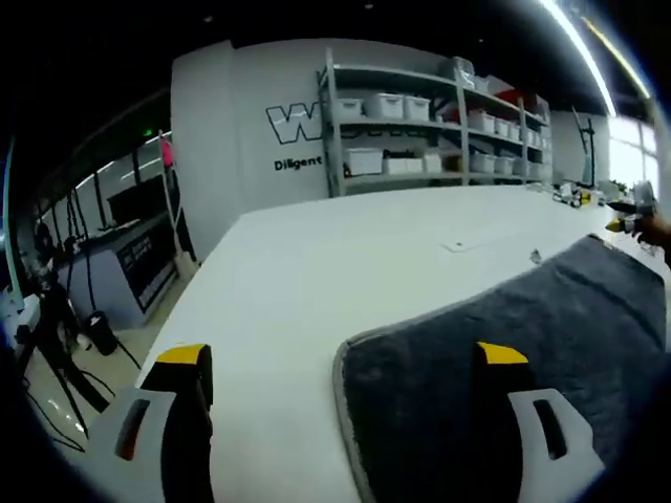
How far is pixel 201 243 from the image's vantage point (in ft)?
8.02

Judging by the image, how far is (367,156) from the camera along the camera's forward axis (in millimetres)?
2322

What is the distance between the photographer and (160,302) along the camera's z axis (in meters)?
1.61

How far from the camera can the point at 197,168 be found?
7.012 ft

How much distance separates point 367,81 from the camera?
201.7 centimetres

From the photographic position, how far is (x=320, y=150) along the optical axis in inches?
100.77

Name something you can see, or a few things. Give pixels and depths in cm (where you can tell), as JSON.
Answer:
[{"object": "white table", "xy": [336, 252], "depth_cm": 38.8}, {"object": "dark grey towel", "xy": [524, 335]}]

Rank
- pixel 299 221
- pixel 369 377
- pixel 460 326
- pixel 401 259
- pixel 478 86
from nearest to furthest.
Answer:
pixel 369 377 < pixel 460 326 < pixel 401 259 < pixel 299 221 < pixel 478 86

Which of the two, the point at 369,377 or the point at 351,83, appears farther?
the point at 351,83

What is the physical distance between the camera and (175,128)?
1.86 meters

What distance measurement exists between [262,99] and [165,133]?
1.33 metres

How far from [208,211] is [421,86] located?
3.11 metres

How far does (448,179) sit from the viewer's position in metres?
2.93

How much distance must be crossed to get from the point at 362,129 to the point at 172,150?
242.2 cm

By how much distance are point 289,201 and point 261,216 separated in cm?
201.9

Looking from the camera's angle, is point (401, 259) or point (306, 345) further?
point (401, 259)

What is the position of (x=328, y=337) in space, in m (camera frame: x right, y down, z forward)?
(-0.010, 0.084, 0.202)

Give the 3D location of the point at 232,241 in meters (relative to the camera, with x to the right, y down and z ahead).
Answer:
(-0.267, -0.024, 0.509)
